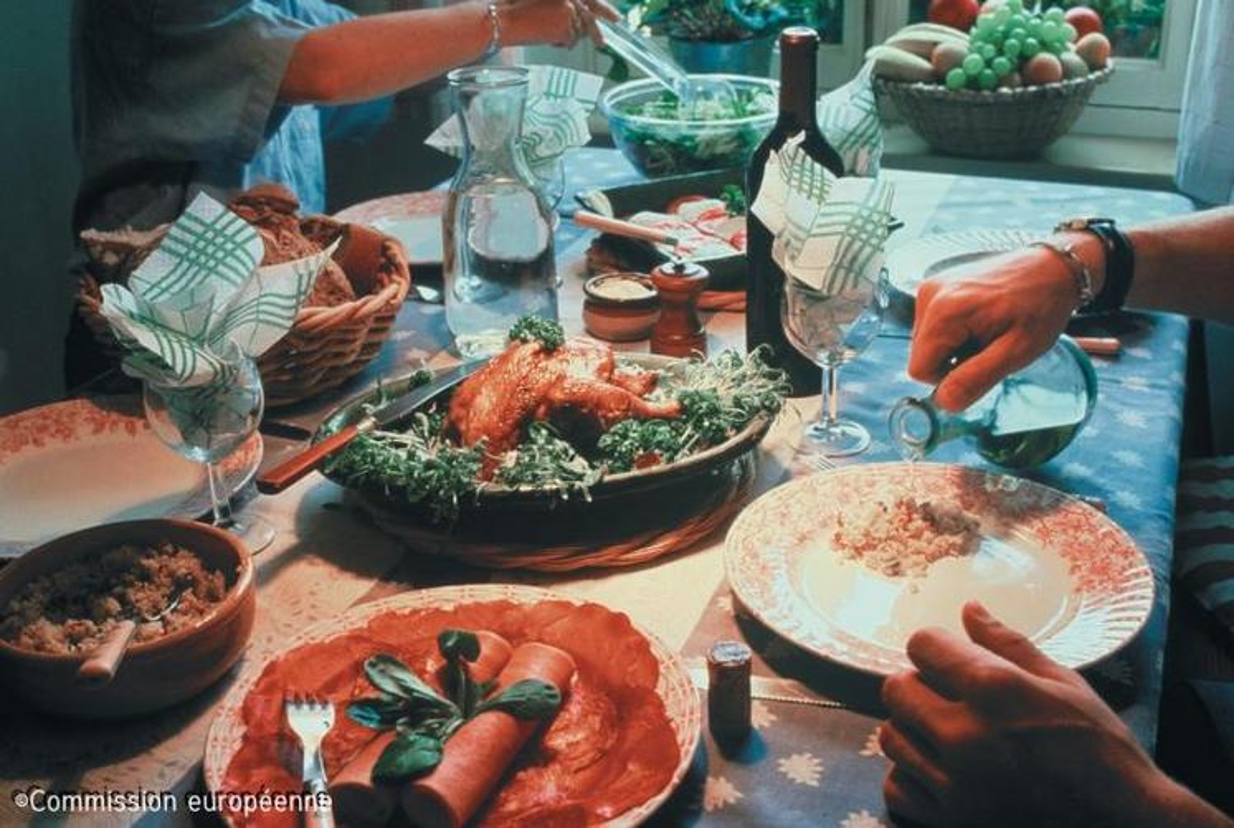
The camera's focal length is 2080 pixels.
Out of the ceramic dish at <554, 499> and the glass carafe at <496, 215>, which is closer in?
The ceramic dish, it seems.
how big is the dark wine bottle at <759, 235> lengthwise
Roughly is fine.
Roughly 0.3 meters.
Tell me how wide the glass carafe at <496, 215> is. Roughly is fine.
Just about 0.1 meters.
